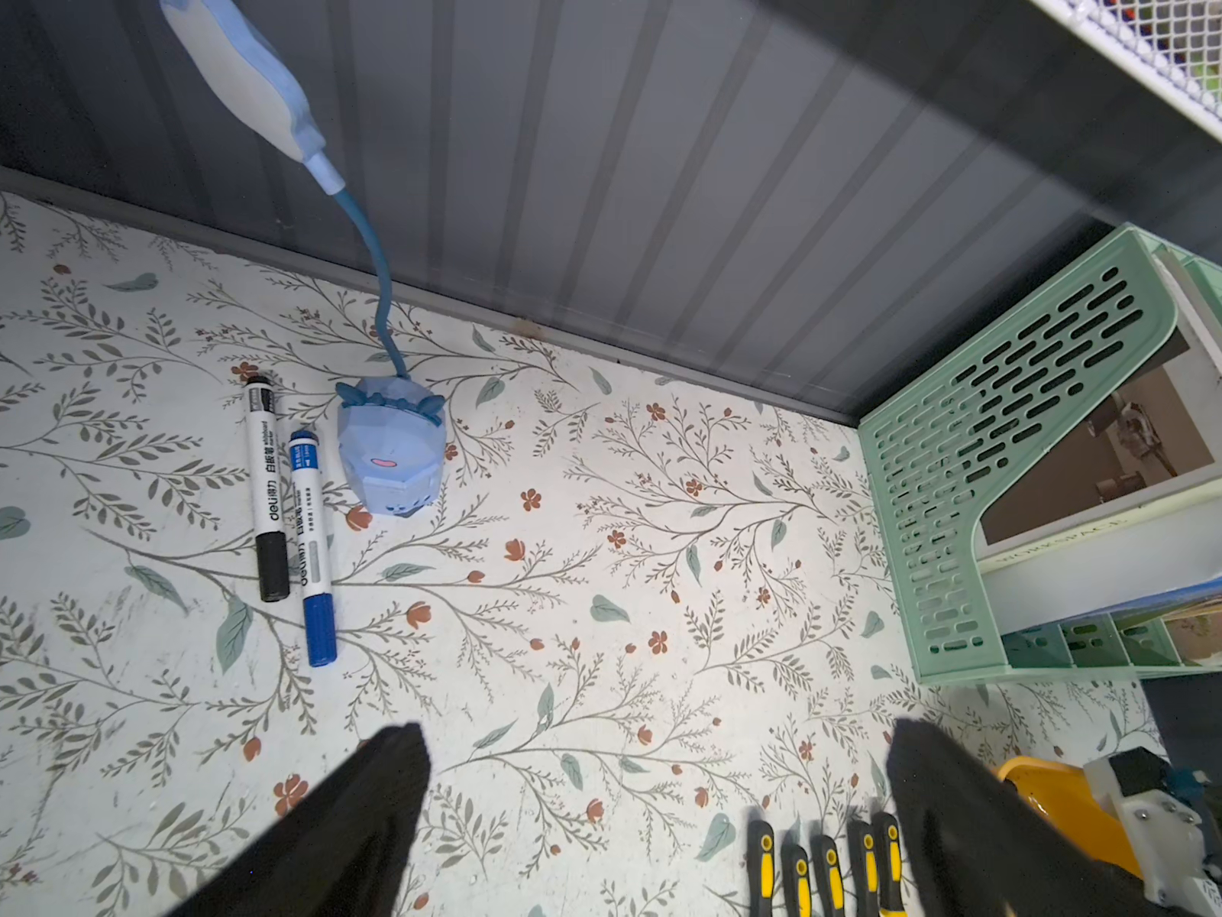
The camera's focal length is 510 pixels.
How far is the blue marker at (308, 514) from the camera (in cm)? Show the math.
True size ≈ 14.0 cm
Edge pixels: (301, 430), (323, 664)
Apparent size = √((323 - 301)² + (664 - 430)²) = 235 px
Distance = focal length · true size / apparent size = 510 · 14.0 / 235 = 30.4 cm
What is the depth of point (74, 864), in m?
0.24
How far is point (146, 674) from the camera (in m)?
0.27
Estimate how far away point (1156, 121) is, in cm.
31.9
